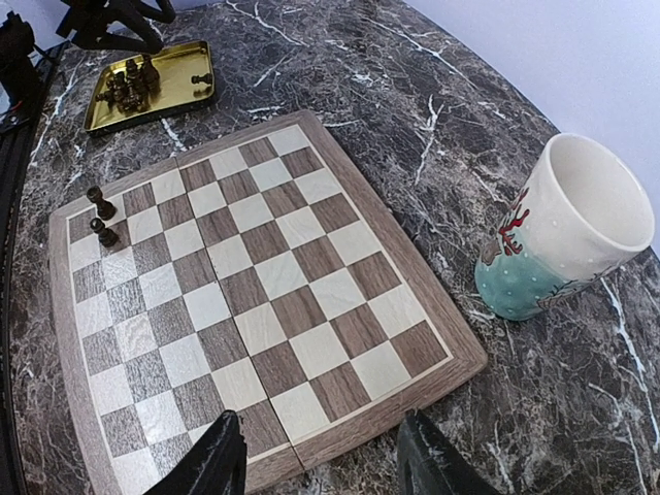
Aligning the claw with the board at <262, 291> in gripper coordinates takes 4cm to the left and 5cm down.
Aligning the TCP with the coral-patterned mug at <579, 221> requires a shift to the right.
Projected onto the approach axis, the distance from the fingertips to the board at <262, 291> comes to 15cm.
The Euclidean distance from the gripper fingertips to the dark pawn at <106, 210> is 27cm.
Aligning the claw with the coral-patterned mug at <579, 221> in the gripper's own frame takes 14cm to the right and 3cm up.
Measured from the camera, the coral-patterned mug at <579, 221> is 15cm away.
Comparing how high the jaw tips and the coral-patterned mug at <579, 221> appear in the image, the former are lower.
